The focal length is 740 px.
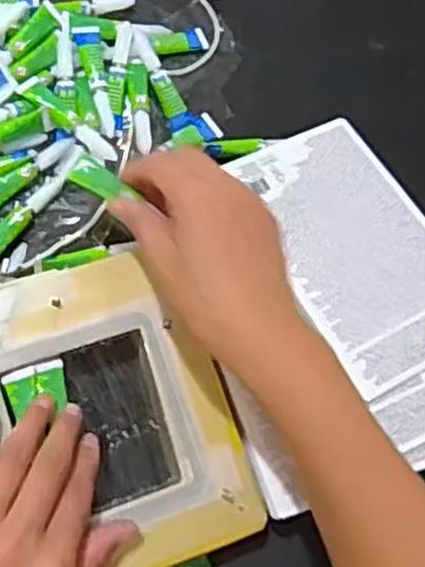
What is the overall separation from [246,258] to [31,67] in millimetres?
218

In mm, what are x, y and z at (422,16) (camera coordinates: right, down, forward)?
(161, -206, 575)

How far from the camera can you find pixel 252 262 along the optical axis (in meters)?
0.377

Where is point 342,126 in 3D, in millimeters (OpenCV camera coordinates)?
(93, -114, 543)

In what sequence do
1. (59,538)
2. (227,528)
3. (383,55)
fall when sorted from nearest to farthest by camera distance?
1. (59,538)
2. (227,528)
3. (383,55)

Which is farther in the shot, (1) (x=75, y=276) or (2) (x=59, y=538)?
(1) (x=75, y=276)

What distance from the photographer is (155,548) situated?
16.90 inches

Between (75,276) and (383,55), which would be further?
(383,55)

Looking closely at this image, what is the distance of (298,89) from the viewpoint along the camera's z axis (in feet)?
1.819

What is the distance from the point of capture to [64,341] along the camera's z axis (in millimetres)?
443

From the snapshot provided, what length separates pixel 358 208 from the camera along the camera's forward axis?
0.519 m

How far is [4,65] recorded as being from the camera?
47.2 centimetres

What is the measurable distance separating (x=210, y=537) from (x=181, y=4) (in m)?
0.358

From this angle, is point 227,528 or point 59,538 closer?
point 59,538

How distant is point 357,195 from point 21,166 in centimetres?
22.8

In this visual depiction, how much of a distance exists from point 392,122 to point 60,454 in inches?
13.05

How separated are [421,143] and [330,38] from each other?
10.6 cm

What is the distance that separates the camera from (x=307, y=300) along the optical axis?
479 mm

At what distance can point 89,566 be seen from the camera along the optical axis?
15.55 inches

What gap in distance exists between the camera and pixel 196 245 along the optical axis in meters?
0.374

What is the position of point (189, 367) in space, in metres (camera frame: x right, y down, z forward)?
(-0.015, 0.046, 0.452)

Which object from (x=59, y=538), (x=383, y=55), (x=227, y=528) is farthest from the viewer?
(x=383, y=55)

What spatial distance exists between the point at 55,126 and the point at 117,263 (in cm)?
10.4
